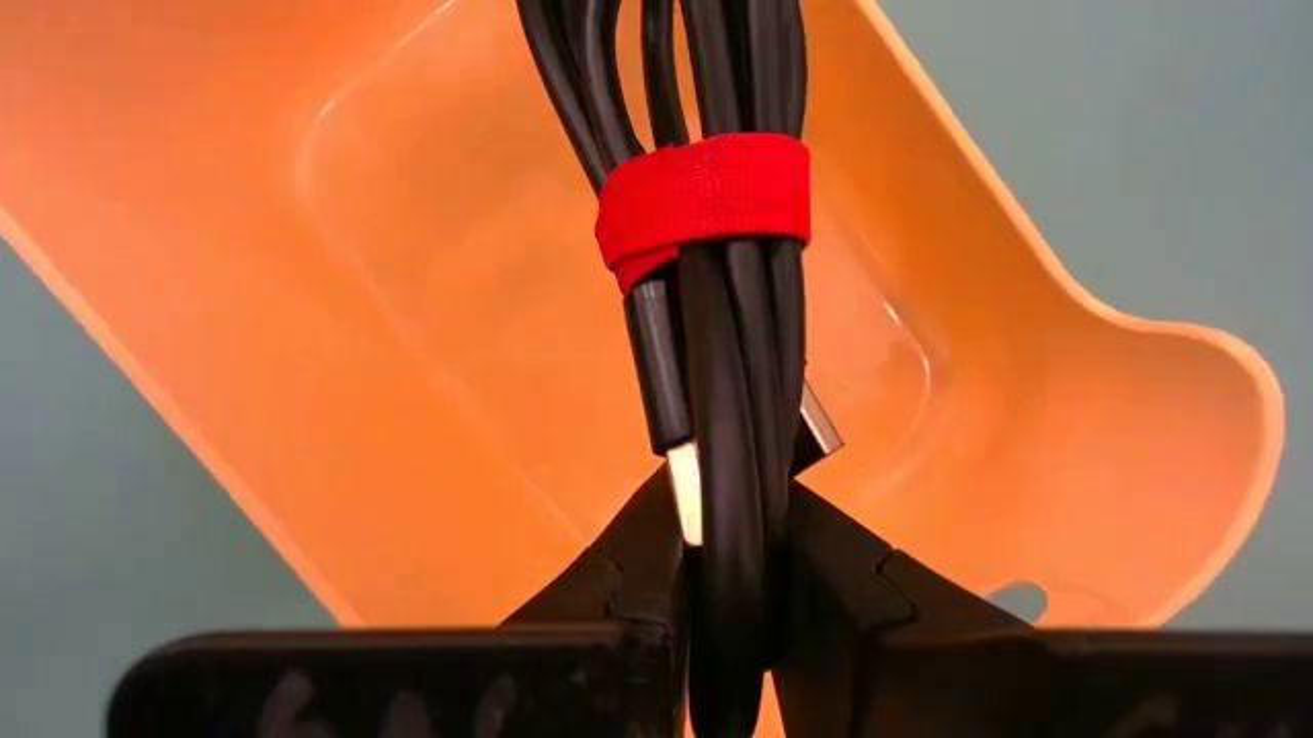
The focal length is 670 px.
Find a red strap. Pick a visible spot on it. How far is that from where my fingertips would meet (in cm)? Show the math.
Where the fingertips would meet: at (724, 492), depth ≈ 11.0 cm
Red strap: at (719, 187), depth ≈ 7.8 cm
Ahead = object depth - fingertip depth = 7.8 - 11.0 = -3.2 cm
Right of the fingertips ≈ -0.4 cm
Down from the fingertips ≈ -4.1 cm
Straight-line distance = √(ahead² + right² + down²) = √((-3.2)² + (-0.4)² + (-4.1)²) = 5.2 cm
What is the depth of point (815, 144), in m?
0.177
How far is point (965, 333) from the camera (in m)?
0.174
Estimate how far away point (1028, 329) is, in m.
0.155
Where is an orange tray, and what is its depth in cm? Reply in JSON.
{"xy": [298, 197], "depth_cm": 17.1}
